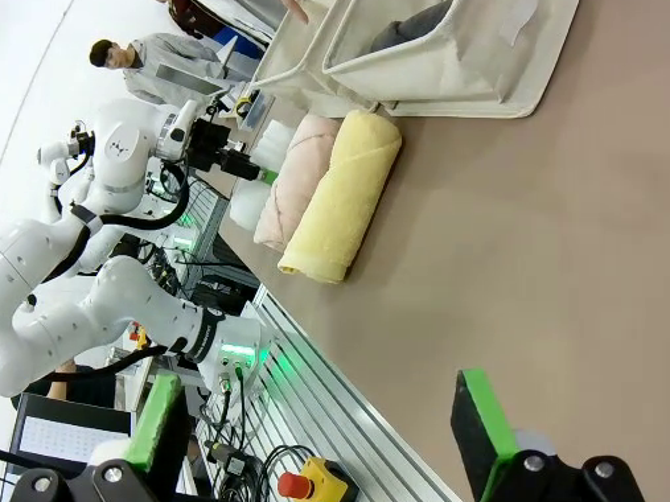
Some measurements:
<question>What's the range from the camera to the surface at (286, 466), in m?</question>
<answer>0.805 m</answer>
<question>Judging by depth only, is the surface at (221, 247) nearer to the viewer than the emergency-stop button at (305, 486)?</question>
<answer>No</answer>
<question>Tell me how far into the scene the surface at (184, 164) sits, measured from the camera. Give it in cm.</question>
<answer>82.7 cm</answer>
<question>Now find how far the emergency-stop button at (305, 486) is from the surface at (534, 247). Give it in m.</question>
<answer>0.471 m</answer>
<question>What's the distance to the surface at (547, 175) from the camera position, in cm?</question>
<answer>38.3 cm</answer>
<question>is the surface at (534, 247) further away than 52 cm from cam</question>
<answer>No</answer>
